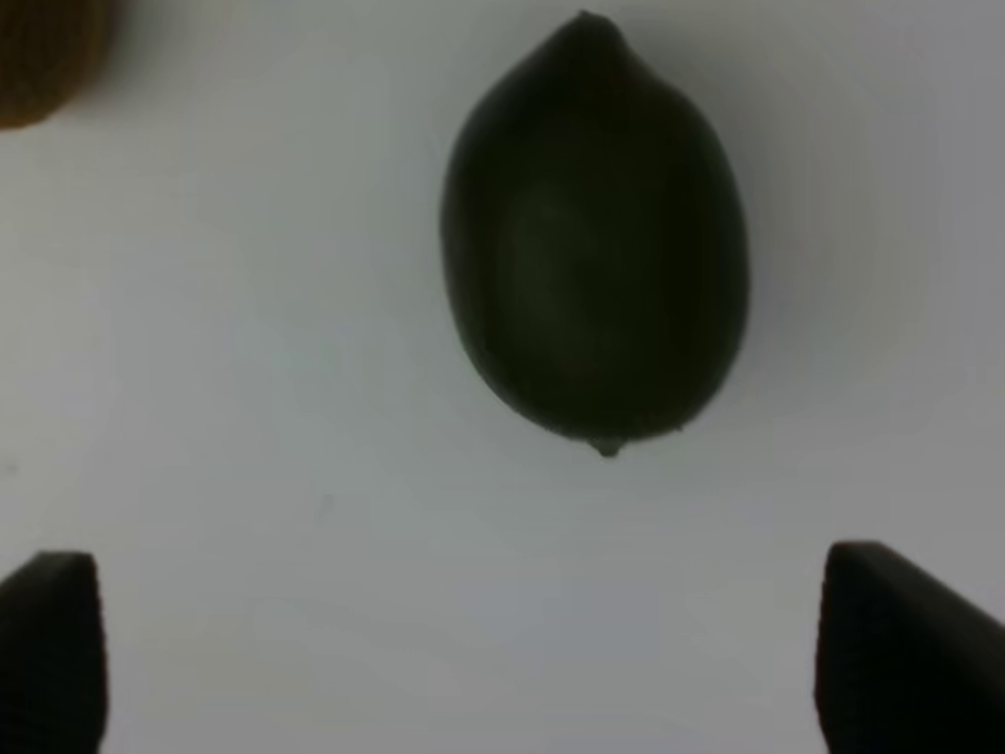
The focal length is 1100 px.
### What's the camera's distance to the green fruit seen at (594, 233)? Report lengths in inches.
From the lens, the green fruit seen at (594, 233) is about 7.8 in away.

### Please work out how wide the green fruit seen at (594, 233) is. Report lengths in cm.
A grasp on the green fruit seen at (594, 233) requires a jaw opening of about 7.1 cm.

